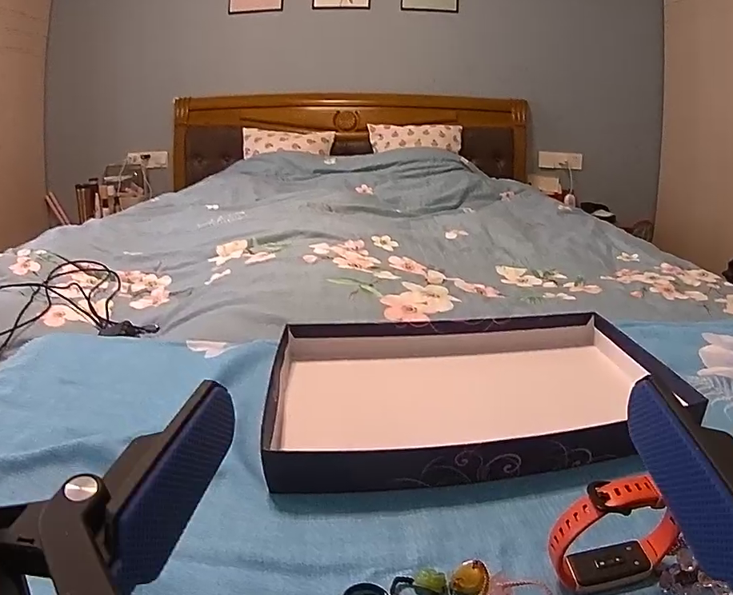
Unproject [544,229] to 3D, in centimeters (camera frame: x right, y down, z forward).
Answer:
(50.8, -19.0, 133.9)

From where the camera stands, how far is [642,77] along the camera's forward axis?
7.315 feet

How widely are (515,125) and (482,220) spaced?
1078 mm

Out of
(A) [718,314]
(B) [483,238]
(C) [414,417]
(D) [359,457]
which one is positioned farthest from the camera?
(B) [483,238]

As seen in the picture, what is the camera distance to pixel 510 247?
1194 mm

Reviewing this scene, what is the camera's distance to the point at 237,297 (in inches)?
27.44

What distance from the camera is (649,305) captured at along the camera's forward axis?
77.0cm

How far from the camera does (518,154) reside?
7.554 ft

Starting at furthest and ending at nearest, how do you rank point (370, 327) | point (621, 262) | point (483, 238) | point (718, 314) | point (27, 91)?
point (27, 91), point (483, 238), point (621, 262), point (718, 314), point (370, 327)

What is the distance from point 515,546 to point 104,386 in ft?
1.080

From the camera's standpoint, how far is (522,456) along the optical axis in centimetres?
27.4

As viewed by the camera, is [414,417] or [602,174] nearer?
[414,417]

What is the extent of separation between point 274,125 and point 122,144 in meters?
0.923

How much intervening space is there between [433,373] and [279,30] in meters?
2.319

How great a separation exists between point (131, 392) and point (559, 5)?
104.73 inches

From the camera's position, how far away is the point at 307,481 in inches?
10.56

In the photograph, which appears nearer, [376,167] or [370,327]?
[370,327]

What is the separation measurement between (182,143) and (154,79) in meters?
0.423

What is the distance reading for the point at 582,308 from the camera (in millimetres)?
759

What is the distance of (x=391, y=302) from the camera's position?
69.9 centimetres

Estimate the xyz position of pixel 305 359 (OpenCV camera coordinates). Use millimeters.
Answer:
(-54, 55, 433)

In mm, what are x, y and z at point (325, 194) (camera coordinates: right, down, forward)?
(-135, -327, 1562)

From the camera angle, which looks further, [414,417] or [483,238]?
[483,238]
